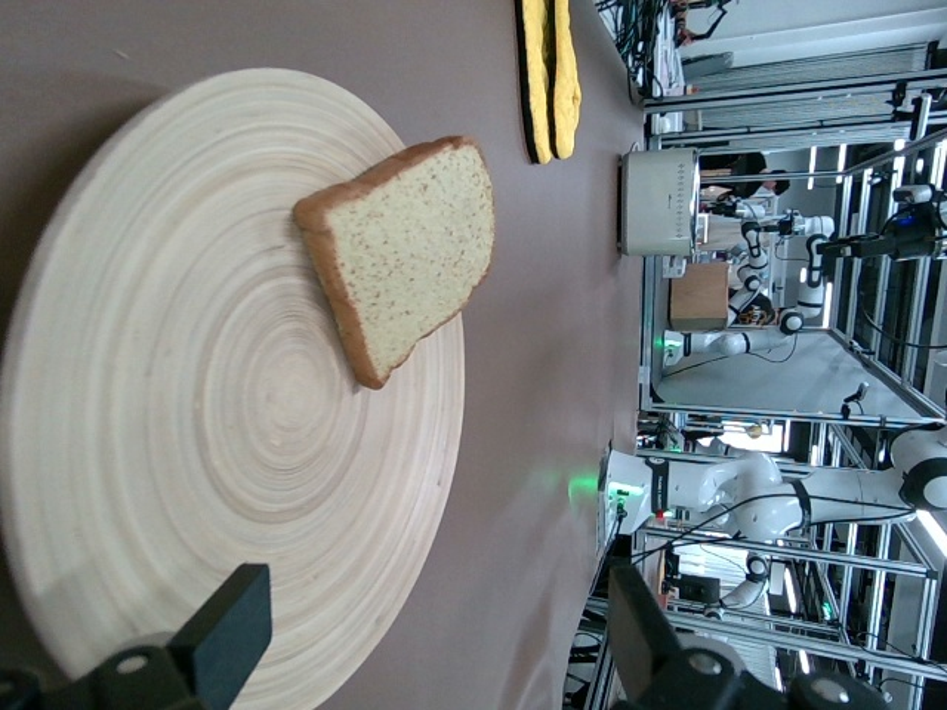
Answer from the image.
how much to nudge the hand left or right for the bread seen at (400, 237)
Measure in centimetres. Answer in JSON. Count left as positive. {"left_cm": 3.3}
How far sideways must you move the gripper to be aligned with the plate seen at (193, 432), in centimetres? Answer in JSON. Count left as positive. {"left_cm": 10.7}
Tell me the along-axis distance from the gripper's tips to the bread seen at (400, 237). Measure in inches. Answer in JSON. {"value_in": 6.5}
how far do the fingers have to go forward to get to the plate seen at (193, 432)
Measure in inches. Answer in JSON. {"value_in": 2.8}
